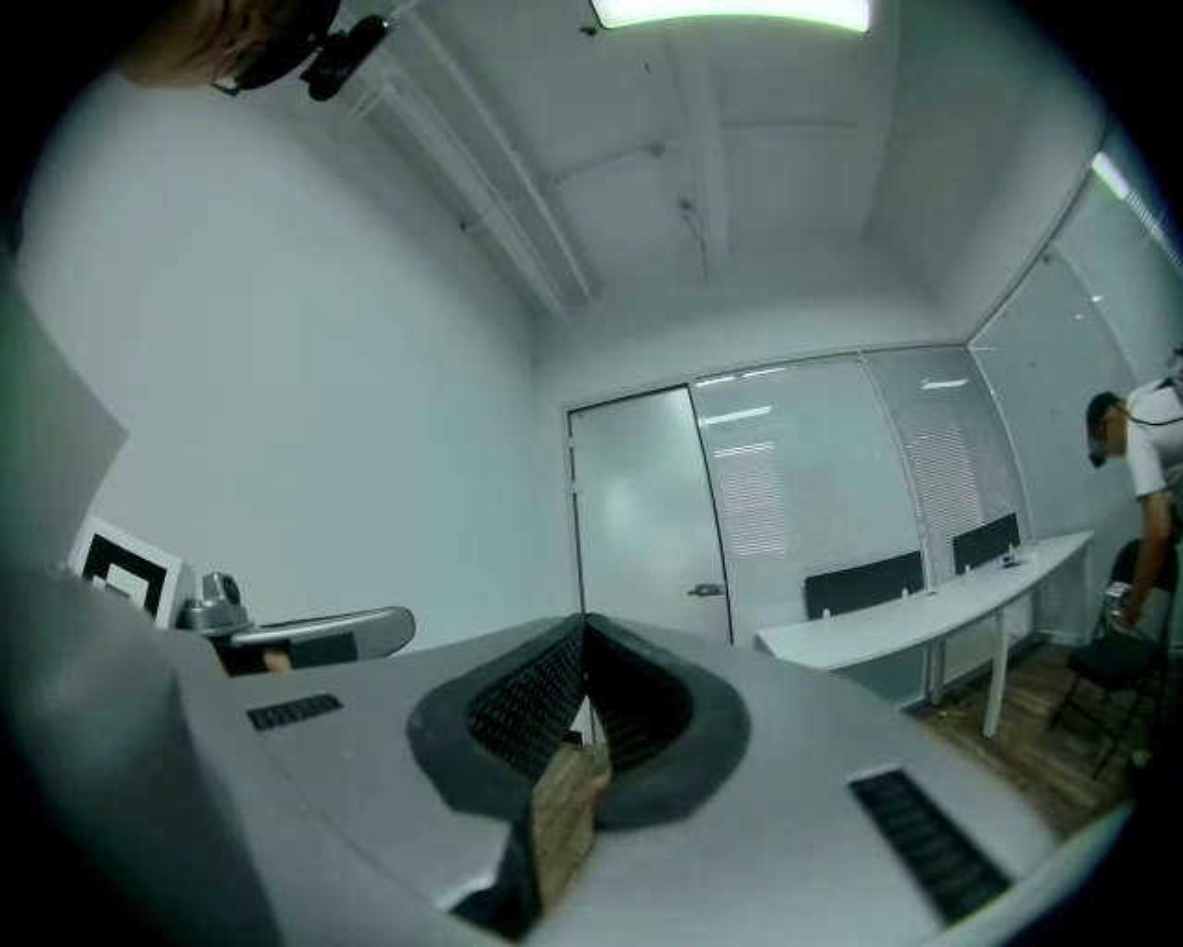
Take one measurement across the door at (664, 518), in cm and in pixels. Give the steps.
Real size ≈ 89.6 cm
Edges: (576, 531), (715, 511)
Size in the image = √((715 − 576)² + (531 − 511)²) = 140 px
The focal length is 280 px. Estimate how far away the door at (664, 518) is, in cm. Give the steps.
Distance from the camera = focal length × real size / size in the image = 280 × 89.6 / 140 = 179.2 cm
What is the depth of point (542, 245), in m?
1.92
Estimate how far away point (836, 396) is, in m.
1.46
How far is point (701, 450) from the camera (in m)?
1.70
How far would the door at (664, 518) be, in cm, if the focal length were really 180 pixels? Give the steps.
Distance from the camera = focal length × real size / size in the image = 180 × 89.6 / 140 = 115.2 cm
